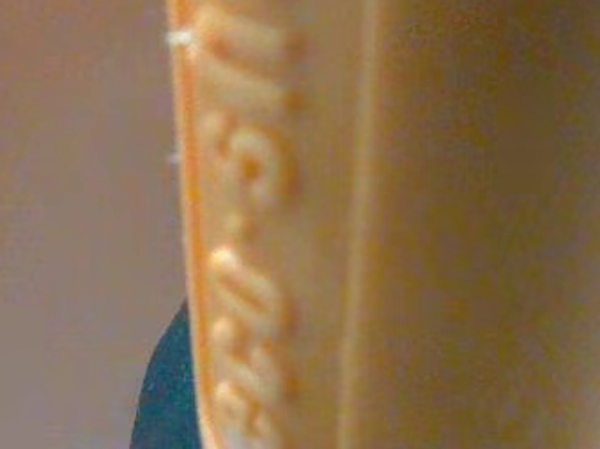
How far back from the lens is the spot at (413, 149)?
about 5.1 cm
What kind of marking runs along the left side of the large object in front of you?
Raised, moulded characters
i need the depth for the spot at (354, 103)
about 5.1 cm
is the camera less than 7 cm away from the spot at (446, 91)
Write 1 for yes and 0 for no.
1
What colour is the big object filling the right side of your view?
It is a yellowish orange-brown.
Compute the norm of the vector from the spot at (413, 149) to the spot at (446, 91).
about 0.5 cm
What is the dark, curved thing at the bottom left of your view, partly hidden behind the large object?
Unclear; a dark teal rounded shape
